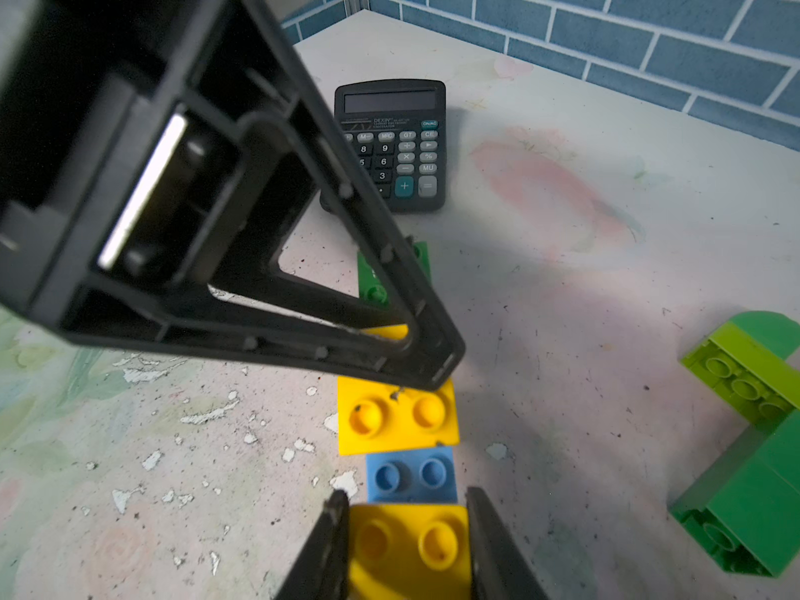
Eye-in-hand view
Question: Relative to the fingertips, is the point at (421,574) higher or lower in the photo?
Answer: lower

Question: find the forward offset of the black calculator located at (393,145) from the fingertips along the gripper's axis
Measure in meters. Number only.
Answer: 0.316

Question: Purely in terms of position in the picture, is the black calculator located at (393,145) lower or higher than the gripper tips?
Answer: higher

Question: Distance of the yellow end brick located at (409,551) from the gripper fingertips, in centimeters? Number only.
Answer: 1.7

